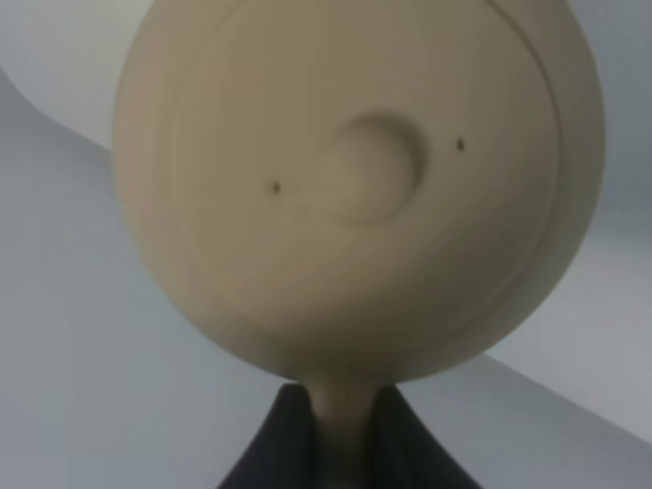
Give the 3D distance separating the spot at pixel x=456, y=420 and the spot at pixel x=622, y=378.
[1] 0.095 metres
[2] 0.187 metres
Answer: [1] 0.095 metres
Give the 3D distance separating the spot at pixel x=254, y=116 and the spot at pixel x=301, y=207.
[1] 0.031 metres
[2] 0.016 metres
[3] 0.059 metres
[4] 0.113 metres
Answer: [2] 0.016 metres
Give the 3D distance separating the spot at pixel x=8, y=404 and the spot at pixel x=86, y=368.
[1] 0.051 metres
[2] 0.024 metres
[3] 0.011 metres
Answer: [1] 0.051 metres
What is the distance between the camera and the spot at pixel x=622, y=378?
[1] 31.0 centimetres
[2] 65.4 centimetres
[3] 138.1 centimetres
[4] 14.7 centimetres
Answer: [1] 31.0 centimetres
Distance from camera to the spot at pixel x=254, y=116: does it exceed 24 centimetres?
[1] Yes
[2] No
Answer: [2] No
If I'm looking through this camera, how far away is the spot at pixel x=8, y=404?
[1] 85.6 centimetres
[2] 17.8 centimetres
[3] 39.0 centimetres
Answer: [3] 39.0 centimetres
